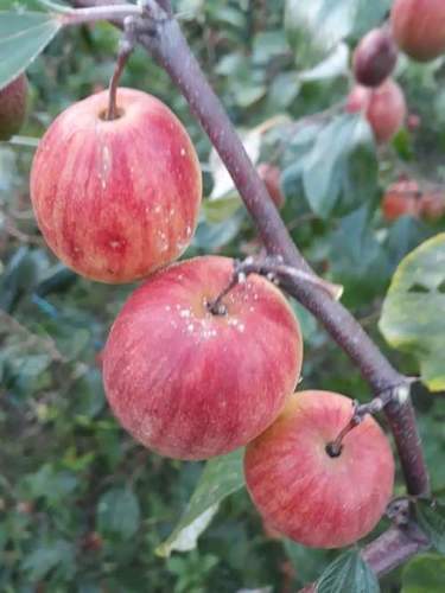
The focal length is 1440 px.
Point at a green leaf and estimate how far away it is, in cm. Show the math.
Location: (205, 501)
Endpoints: (165, 556), (241, 450)
Size in pixels = √((241 - 165)² + (556 - 450)²) = 130 px
Physical size ≈ 3.2 cm
Distance = focal length × physical size / size in pixels = 1440 × 3.2 / 130 = 35.4 cm
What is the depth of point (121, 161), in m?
0.263
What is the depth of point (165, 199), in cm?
26.7
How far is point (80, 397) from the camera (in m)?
0.498
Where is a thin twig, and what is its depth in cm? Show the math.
Location: (120, 67)
Endpoints: (108, 120), (131, 17)
Size in pixels = √((131 - 108)² + (120 - 17)²) = 106 px
Physical size ≈ 1.9 cm
Distance = focal length × physical size / size in pixels = 1440 × 1.9 / 106 = 25.8 cm
